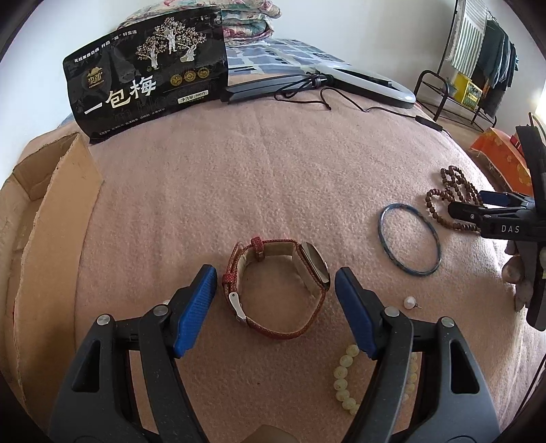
* **the spot at (x=296, y=51) depth value:** 68.9 centimetres.
* **distance the spot at (x=296, y=51) to the spot at (x=256, y=163):** 81.9 centimetres.
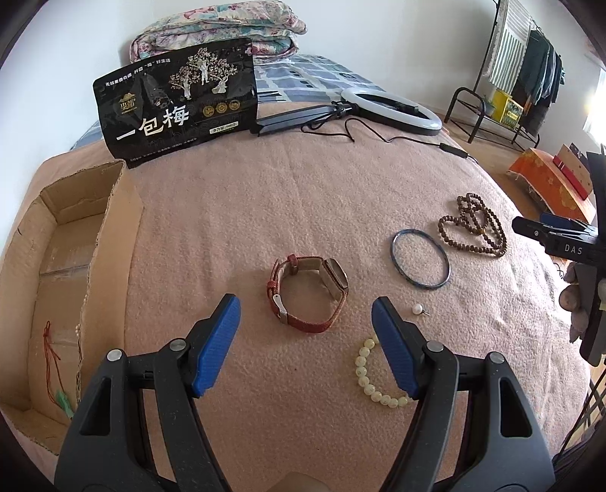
* **the spot at (x=470, y=75) depth value:** 130.1 centimetres.
* **distance the spot at (x=470, y=75) to the spot at (x=481, y=165):** 110.1 centimetres.
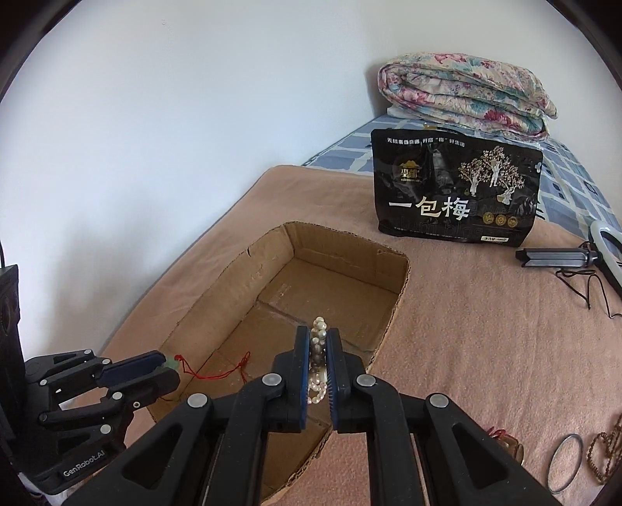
* **the spot at (x=212, y=166) depth value:** 40.6 centimetres.
* **distance the spot at (x=135, y=343) to the spot at (x=390, y=404):** 37.7 centimetres.
